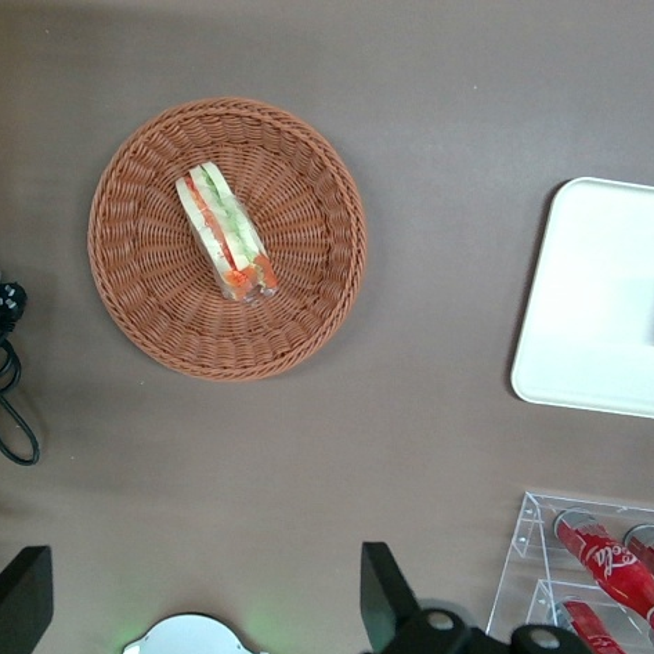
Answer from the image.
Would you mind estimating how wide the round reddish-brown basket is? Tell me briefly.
Somewhere near 28.9 cm.

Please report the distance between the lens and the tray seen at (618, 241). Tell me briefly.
Somewhere near 60.8 cm.

